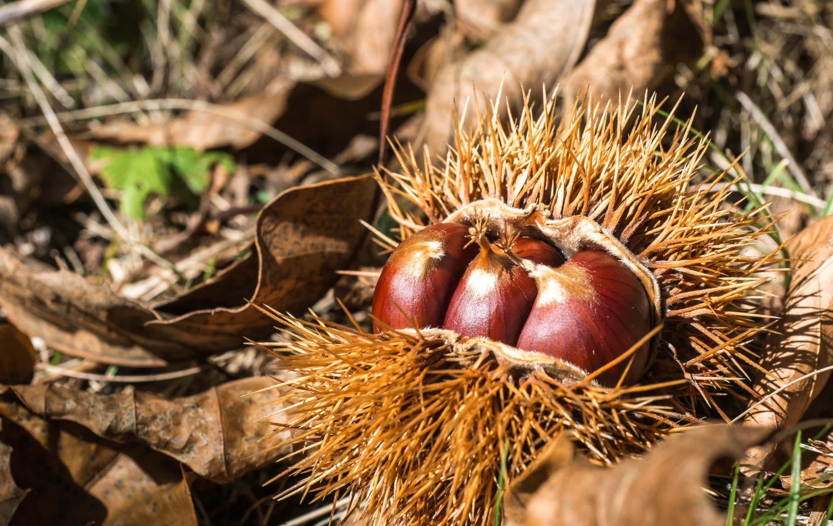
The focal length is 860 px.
Q: How much more depth does the twig located at x=194, y=106 have than the glossy brown chestnut located at x=589, y=315? Reply in plain English.
A: Around 0.120 m, I think.
Q: From this vantage point, how far off is the green leaf located at x=156, y=172? Reply in plain English.
A: 0.256 m or so.
Q: Is the distance from the camera to the spot at pixel x=511, y=51 smaller than the distance from the camera to the dry brown leaf located at x=173, y=421? (yes/no)
A: no
